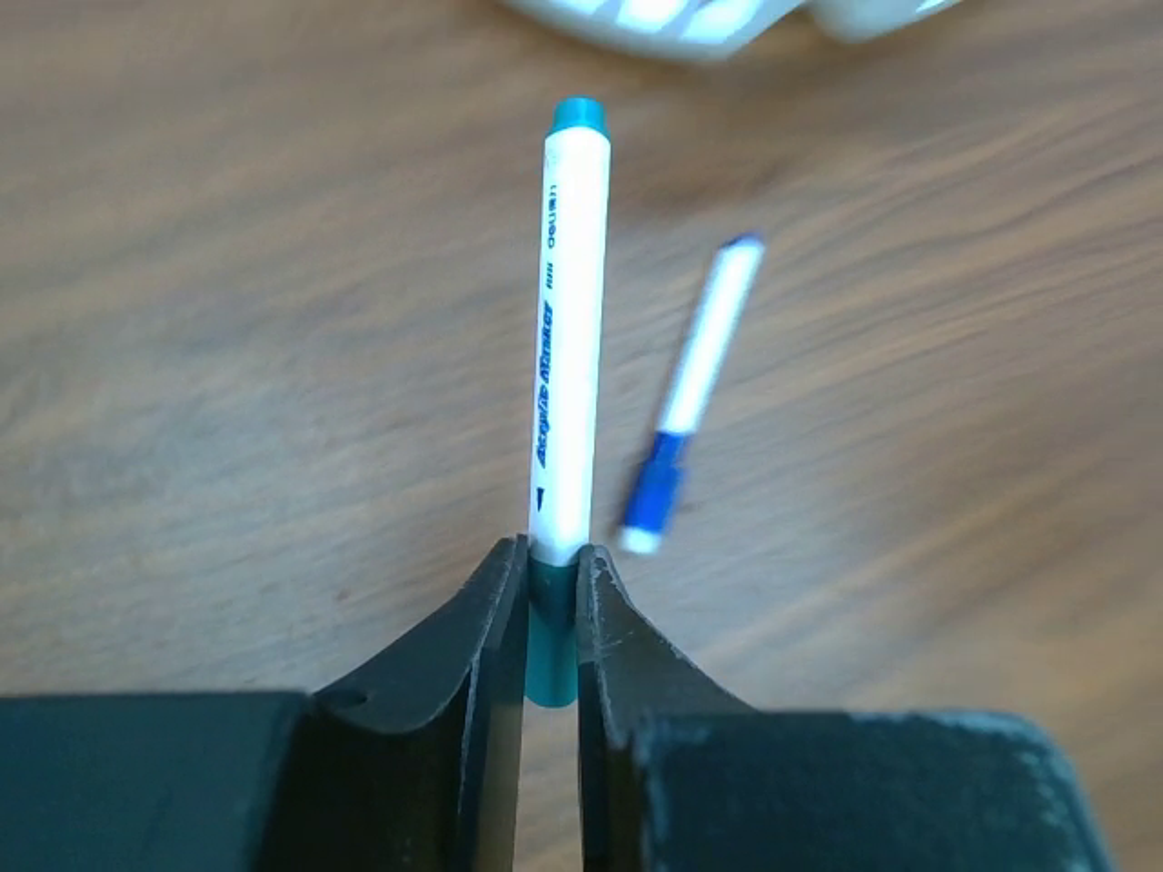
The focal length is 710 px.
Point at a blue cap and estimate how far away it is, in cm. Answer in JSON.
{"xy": [660, 476], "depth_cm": 22.2}
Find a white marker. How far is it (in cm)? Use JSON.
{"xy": [575, 189], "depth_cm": 13.3}
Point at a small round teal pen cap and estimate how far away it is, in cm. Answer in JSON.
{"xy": [575, 109], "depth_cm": 13.4}
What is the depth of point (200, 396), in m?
0.210
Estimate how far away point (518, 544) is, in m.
0.140
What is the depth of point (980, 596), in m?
0.252
